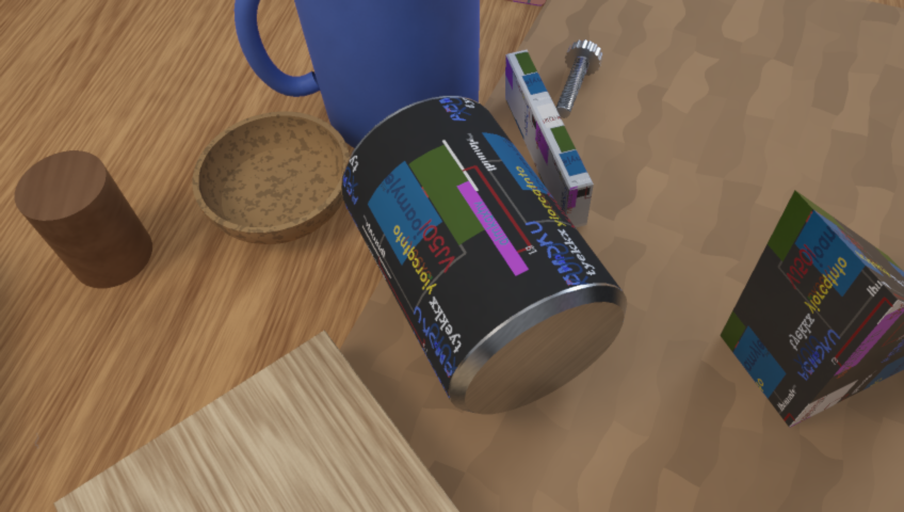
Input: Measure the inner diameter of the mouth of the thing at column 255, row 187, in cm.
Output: 6.7
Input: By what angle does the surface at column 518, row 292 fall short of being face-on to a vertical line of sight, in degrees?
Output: 11
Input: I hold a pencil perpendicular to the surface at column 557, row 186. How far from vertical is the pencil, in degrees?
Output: 90
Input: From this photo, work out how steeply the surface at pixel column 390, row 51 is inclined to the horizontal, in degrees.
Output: 89
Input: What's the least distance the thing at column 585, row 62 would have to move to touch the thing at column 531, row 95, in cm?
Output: 0.7
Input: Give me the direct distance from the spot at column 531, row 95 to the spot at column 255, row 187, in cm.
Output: 14.0
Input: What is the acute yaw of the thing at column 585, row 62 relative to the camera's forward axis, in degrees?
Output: 24
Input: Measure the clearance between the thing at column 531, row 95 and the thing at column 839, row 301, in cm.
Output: 7.7
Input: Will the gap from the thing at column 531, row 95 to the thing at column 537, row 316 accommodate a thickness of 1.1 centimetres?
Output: Yes.
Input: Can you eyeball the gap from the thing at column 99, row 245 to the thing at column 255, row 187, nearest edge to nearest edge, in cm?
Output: 2.7
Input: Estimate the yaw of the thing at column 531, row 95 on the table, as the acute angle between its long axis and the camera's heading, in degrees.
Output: 11
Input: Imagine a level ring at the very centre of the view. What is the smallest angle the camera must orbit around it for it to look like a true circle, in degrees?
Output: 34
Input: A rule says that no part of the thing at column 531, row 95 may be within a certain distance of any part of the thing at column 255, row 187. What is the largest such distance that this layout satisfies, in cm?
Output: 8.7
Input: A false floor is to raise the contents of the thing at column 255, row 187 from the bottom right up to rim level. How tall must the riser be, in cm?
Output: 1.7
